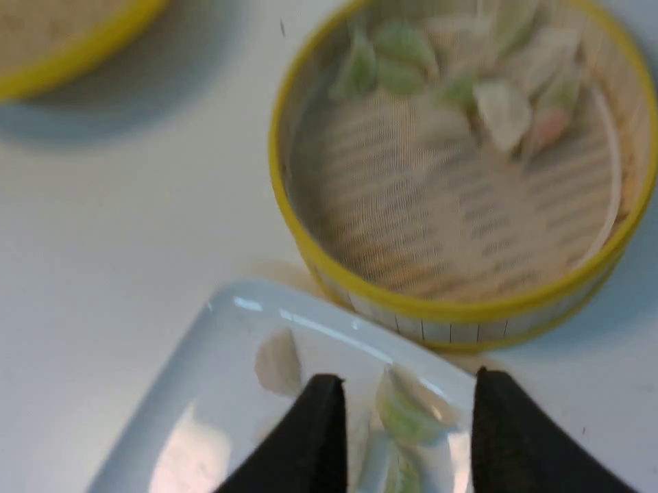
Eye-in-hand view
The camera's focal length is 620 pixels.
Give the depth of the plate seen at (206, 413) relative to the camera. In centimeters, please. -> Around 43.5 cm
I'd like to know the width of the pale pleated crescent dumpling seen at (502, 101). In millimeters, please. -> Around 37 mm
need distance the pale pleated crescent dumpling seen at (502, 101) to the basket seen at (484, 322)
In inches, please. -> Around 6.6 in
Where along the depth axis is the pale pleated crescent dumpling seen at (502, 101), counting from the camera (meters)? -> Around 0.455 m
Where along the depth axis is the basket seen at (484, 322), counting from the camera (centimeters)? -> Around 39.7 cm
